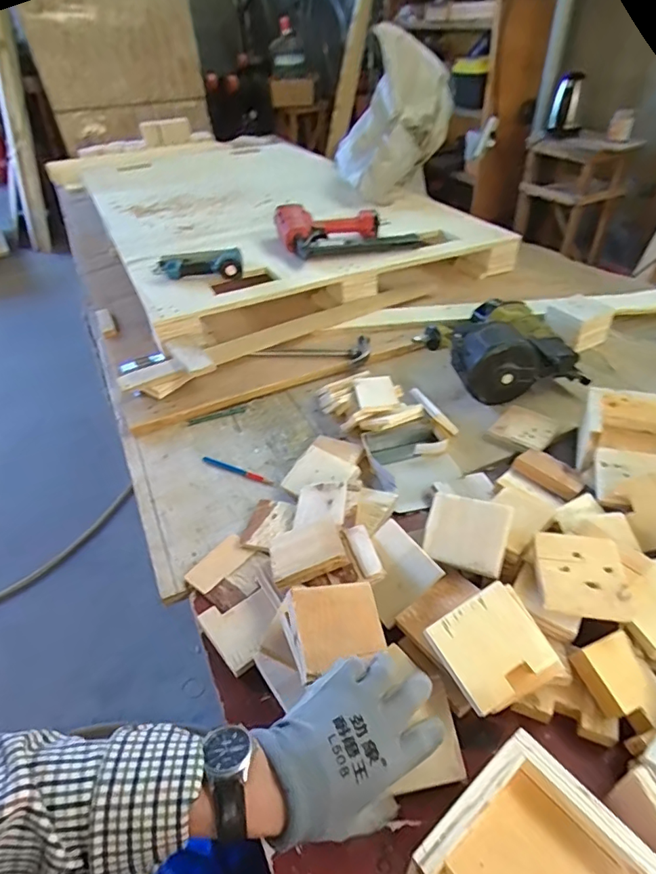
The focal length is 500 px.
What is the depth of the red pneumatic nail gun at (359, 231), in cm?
122.7
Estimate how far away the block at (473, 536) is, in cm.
58.7
